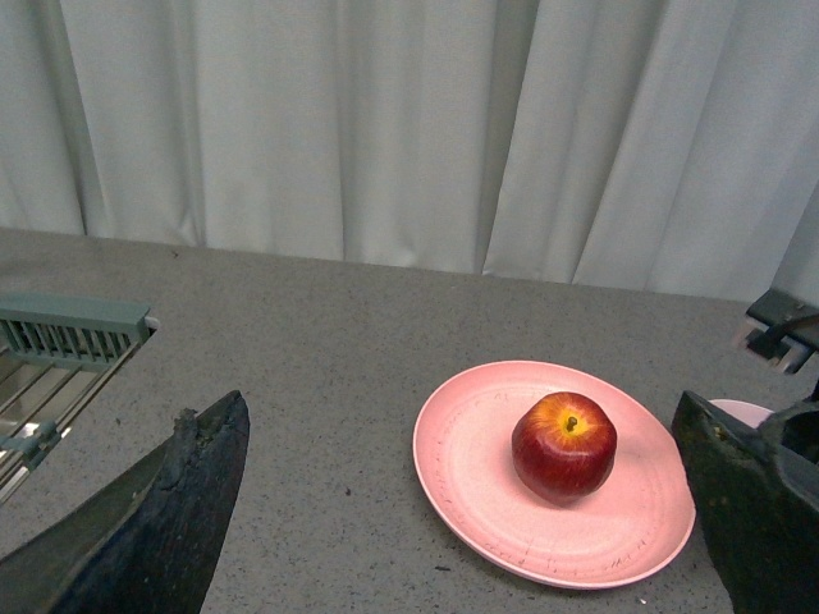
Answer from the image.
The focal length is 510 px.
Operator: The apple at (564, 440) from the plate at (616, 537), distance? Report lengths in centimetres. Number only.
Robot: 8.9
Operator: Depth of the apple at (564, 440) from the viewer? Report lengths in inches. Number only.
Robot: 14.8
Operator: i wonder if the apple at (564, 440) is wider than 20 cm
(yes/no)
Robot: No
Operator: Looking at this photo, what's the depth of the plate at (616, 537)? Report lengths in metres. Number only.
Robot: 0.386
